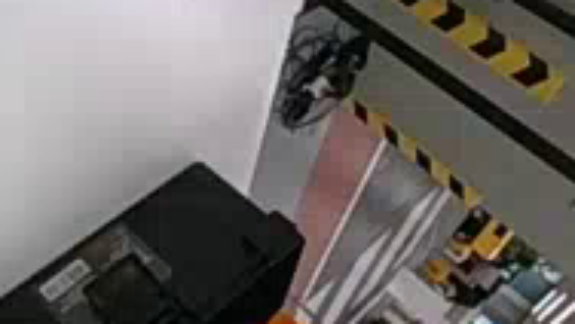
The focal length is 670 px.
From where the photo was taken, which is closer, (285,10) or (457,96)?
(285,10)

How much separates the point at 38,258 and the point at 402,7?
2361mm

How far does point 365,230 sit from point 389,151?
4.061ft

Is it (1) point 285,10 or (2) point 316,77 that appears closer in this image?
(1) point 285,10

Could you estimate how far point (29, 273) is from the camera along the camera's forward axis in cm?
59.4

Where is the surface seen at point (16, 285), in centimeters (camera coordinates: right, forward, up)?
(-25.0, 59.0, -11.4)

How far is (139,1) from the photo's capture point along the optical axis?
18.91 inches

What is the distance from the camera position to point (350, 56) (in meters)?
2.81

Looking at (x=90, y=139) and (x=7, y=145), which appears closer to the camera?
(x=7, y=145)

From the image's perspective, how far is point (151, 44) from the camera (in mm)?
526

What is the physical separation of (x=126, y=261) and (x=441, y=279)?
31.363 feet

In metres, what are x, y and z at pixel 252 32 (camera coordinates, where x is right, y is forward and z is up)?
(-0.035, 0.633, 0.123)

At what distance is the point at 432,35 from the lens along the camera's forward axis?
106.59 inches

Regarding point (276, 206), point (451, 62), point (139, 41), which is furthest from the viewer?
point (276, 206)

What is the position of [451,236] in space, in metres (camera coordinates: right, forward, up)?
(2.355, 9.853, -1.098)

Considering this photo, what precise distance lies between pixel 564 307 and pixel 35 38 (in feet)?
30.04

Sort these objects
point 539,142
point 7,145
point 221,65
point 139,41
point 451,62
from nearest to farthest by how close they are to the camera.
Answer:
1. point 7,145
2. point 139,41
3. point 221,65
4. point 539,142
5. point 451,62

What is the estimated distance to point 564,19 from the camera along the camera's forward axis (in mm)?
2322

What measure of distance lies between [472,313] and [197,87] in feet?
31.73

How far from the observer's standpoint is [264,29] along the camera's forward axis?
2.123ft

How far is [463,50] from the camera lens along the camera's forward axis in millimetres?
2652

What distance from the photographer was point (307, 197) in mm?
3794

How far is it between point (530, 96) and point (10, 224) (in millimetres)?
2358
